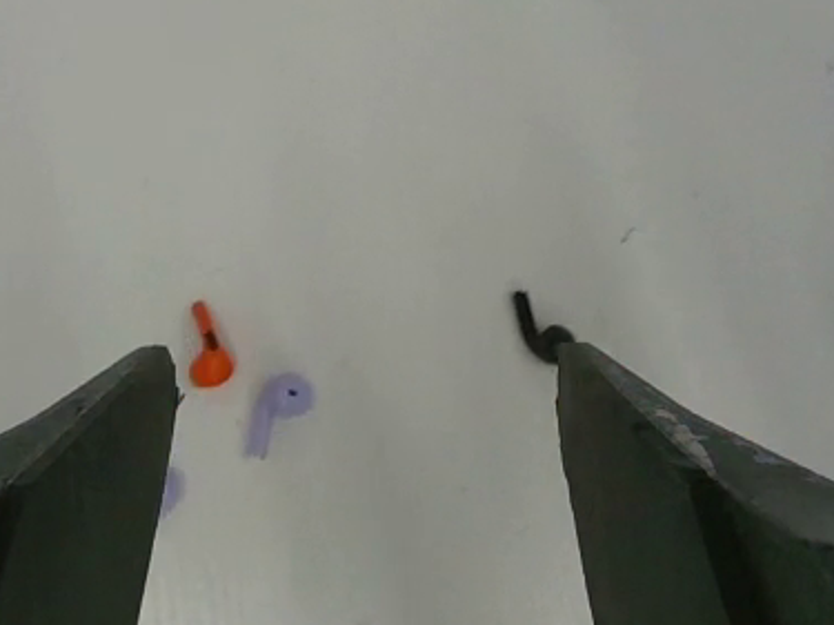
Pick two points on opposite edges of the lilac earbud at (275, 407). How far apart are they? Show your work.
Real size ≈ 2.9 cm
Edges: (247, 438), (304, 378)
Apparent size = √((304 - 247)² + (438 - 378)²) = 83 px
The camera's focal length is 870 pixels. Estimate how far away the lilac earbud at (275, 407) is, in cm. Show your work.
Depth = focal length · real size / apparent size = 870 · 2.9 / 83 = 30.4 cm
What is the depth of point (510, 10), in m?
0.374
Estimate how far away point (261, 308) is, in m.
0.324
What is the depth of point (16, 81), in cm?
34.8
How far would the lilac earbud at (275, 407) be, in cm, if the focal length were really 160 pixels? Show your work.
Depth = focal length · real size / apparent size = 160 · 2.9 / 83 = 5.6 cm
